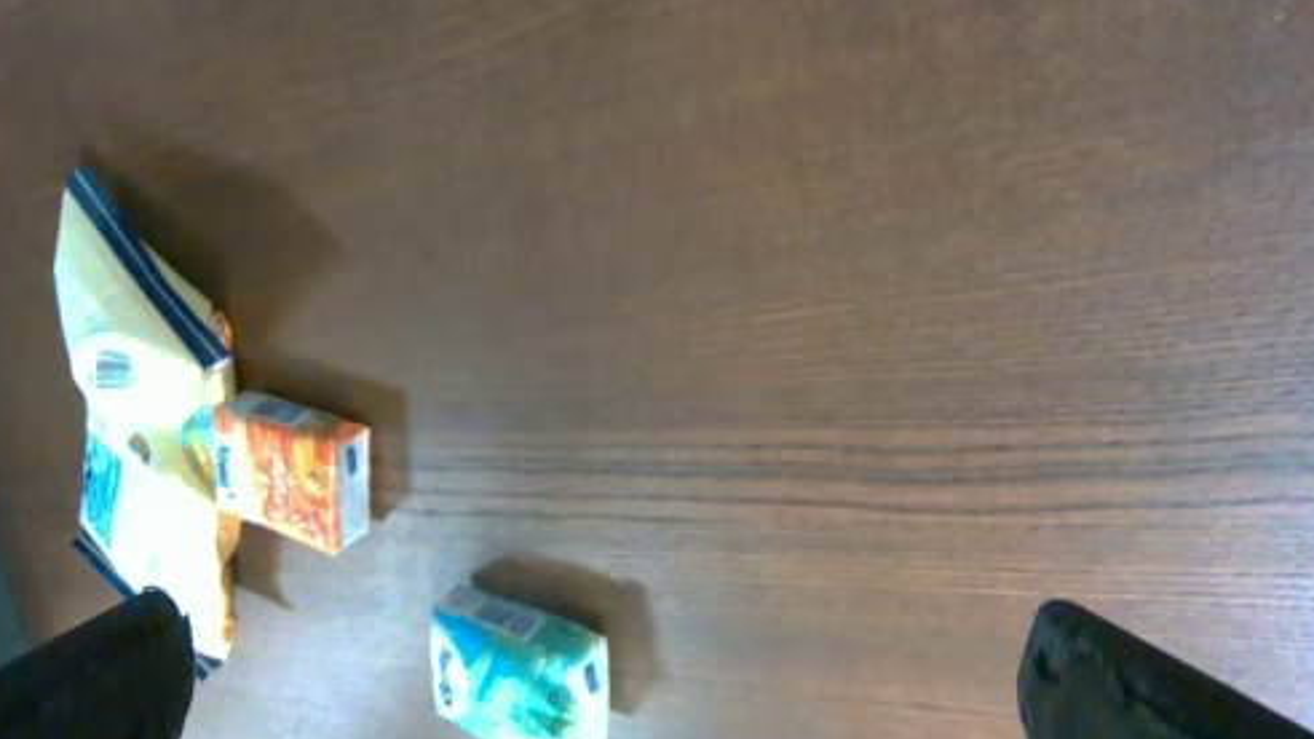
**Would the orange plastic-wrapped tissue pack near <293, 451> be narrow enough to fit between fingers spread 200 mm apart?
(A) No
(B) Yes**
B

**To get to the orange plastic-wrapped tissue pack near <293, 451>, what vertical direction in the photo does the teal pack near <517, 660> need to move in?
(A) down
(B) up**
B

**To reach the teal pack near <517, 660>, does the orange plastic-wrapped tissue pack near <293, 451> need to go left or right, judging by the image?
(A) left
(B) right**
B

